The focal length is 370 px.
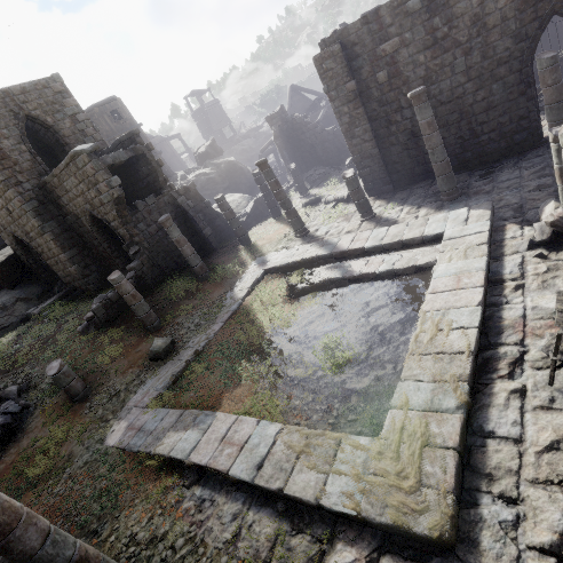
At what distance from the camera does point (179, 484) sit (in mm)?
7805

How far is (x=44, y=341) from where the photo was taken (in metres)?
16.6

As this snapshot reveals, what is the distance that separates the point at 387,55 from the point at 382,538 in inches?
610

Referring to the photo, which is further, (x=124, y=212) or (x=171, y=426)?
(x=124, y=212)

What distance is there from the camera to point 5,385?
1473 cm

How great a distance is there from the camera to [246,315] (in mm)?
13460

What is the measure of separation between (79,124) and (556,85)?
73.2ft

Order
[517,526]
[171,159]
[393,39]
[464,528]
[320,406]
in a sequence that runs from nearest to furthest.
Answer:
1. [517,526]
2. [464,528]
3. [320,406]
4. [393,39]
5. [171,159]

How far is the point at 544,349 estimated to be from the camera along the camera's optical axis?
5433mm

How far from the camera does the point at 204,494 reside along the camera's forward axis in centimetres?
723

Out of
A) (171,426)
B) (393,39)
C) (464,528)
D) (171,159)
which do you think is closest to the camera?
(464,528)

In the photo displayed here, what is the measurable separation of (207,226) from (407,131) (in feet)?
36.4

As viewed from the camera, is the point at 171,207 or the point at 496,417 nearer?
the point at 496,417

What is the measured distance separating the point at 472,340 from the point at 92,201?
17.2 m

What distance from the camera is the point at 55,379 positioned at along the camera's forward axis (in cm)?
1214

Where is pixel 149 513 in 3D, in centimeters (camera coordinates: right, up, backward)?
(-264, -466, -753)

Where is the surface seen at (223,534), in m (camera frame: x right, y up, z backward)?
(-0.96, -4.32, -6.30)

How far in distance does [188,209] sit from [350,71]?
33.8ft

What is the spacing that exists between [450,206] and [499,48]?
567 centimetres

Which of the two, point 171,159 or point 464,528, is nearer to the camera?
point 464,528

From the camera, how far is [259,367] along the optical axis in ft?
33.1

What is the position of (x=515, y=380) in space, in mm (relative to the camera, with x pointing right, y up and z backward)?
(3953, -1664, -5963)

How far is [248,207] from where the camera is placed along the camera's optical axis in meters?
24.4
